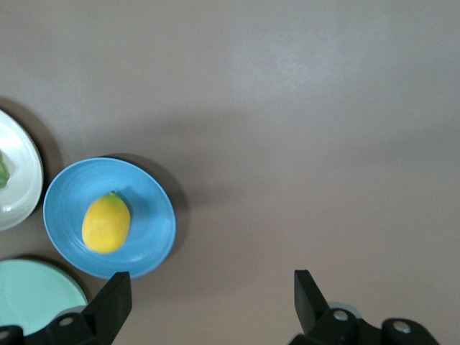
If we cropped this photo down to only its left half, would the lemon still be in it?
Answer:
Yes.
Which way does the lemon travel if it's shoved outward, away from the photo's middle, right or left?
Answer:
Left.
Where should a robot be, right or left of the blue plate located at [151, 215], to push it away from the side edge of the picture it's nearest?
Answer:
Left.
